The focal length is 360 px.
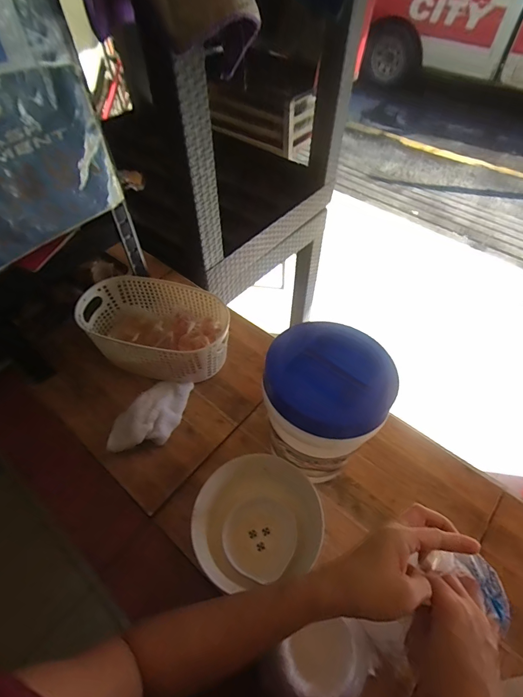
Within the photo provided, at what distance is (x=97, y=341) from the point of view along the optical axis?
2.112 feet

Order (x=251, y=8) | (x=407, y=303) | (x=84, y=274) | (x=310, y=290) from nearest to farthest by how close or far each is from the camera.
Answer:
(x=251, y=8) < (x=84, y=274) < (x=310, y=290) < (x=407, y=303)

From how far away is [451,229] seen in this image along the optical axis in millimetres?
2343

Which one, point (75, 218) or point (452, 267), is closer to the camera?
point (75, 218)

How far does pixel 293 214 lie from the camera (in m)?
1.08

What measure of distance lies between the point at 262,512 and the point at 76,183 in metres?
0.57

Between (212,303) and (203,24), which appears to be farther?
(212,303)

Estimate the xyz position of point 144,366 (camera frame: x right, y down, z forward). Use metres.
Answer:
(-0.213, 0.033, 0.662)

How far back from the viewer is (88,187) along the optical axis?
565mm

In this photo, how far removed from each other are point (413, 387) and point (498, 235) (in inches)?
54.85

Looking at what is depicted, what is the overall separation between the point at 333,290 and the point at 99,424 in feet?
4.57

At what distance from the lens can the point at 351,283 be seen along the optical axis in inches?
72.86

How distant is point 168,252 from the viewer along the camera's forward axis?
4.950 feet

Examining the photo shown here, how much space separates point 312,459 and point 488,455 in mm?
1390

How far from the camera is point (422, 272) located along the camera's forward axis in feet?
6.39

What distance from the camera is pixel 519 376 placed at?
161.2 centimetres

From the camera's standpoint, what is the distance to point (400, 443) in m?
0.64

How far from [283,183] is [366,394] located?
41.82 inches

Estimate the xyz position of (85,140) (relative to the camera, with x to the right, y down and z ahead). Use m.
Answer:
(-0.253, -0.299, 0.520)

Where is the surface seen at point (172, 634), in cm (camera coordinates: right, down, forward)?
(-8.2, 26.4, 33.4)

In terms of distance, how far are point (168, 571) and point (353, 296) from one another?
152.1 centimetres

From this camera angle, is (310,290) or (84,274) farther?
(310,290)

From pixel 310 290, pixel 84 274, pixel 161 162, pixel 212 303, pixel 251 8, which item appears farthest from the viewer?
pixel 310 290
